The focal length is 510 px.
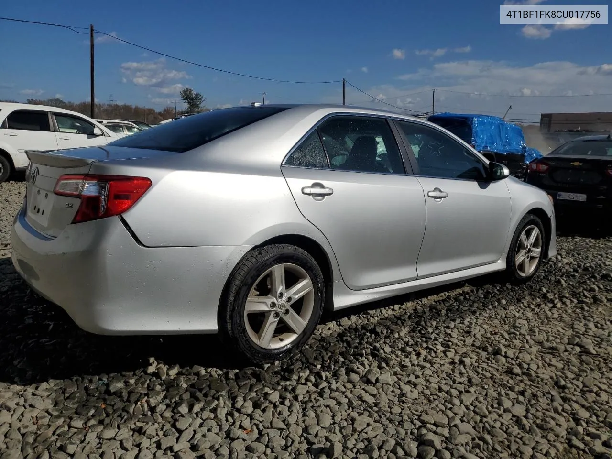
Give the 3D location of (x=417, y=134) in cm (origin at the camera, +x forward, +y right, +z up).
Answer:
(391, 86, 73)

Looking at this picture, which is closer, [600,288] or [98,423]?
[98,423]

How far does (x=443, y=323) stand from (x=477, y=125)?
44.7ft

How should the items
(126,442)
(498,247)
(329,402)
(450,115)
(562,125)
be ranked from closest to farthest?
(126,442) → (329,402) → (498,247) → (450,115) → (562,125)

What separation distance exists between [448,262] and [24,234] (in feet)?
9.49

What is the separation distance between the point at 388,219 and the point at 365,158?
458 millimetres

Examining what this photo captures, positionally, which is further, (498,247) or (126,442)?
(498,247)

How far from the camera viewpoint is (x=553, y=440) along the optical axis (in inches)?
92.7

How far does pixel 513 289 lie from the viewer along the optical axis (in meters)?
4.65

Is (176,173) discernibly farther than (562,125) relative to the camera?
No

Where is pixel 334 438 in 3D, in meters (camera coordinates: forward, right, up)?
(2.32, 0.13, -0.96)

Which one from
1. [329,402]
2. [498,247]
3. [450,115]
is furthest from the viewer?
[450,115]

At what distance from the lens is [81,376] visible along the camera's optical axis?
275 cm

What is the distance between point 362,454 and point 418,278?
1708mm

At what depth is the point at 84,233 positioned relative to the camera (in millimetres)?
2377

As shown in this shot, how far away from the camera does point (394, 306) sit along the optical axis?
4094 millimetres

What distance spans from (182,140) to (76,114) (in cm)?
963

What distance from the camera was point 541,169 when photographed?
796 cm

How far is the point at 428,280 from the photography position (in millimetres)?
3781

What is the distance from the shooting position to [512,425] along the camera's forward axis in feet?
8.06

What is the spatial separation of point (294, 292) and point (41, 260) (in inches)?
52.8

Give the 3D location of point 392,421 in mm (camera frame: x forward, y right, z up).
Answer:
(2469, 422, -936)

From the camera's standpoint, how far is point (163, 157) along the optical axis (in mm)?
2639
